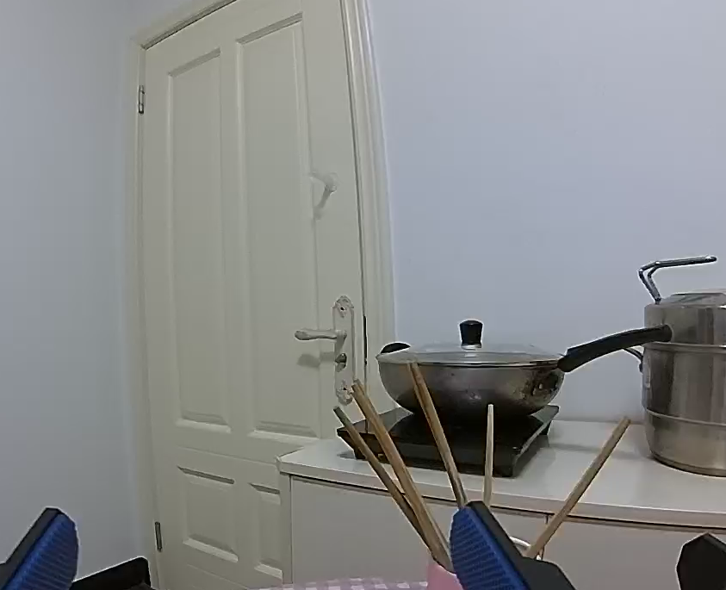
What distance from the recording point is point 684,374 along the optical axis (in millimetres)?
629

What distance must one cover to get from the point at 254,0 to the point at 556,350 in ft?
4.23

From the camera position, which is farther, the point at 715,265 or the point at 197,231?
the point at 197,231

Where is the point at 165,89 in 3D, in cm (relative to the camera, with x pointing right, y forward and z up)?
(-62.8, 162.1, 71.3)

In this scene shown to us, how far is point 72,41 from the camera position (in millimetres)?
1536

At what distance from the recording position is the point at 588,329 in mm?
999

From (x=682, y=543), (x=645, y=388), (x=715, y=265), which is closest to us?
(x=682, y=543)

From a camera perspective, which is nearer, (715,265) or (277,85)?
(715,265)

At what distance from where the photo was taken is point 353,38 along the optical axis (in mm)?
1260

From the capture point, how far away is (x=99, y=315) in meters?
1.59

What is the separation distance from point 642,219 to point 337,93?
77.9 cm

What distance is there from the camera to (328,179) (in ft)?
4.27

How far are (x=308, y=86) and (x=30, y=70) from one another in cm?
94.2

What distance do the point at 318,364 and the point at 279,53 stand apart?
86.6 cm

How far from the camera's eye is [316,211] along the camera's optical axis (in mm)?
1318

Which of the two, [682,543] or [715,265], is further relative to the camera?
[715,265]

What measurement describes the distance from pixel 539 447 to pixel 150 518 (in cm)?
140.0

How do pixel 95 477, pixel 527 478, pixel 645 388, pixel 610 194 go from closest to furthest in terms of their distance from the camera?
pixel 527 478
pixel 645 388
pixel 610 194
pixel 95 477

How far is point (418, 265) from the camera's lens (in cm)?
118.6

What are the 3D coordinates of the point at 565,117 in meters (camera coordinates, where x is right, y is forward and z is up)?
(0.432, 1.024, 0.375)

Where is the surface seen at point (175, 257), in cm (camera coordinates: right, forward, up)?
(-57.0, 156.9, 12.5)

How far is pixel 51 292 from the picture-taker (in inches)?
56.98

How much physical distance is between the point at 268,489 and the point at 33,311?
2.918ft
